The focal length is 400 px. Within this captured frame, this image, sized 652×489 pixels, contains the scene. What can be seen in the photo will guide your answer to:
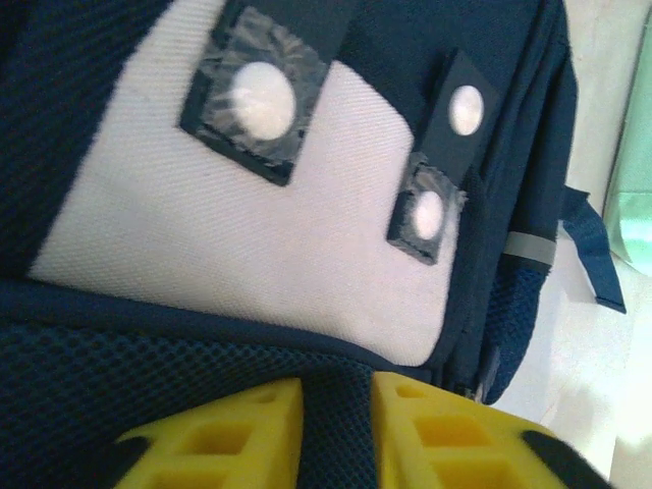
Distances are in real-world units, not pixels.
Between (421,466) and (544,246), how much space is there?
0.460ft

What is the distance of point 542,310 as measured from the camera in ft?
1.036

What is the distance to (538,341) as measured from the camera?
319 mm

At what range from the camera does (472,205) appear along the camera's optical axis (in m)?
0.141

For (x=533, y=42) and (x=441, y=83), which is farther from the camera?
(x=533, y=42)

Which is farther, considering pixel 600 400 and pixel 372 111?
pixel 600 400

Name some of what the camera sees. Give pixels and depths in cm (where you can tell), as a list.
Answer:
- grey-white panel (235, 233): 8.4 cm
- navy mesh fabric (154, 387)

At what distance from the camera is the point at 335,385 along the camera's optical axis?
96 mm

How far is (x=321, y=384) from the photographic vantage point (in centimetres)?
9.5

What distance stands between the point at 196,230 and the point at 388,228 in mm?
54

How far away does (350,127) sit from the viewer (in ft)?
0.329

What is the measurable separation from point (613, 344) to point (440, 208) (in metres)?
0.450

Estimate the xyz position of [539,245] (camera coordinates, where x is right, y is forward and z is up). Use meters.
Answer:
(0.090, 0.168, 0.000)

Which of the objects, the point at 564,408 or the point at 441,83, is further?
the point at 564,408

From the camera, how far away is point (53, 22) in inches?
2.47

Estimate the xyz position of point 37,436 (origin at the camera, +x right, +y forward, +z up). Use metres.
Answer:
(-0.046, 0.064, -0.031)

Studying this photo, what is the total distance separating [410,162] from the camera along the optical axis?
11.2cm

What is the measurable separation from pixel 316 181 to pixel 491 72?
0.094 metres
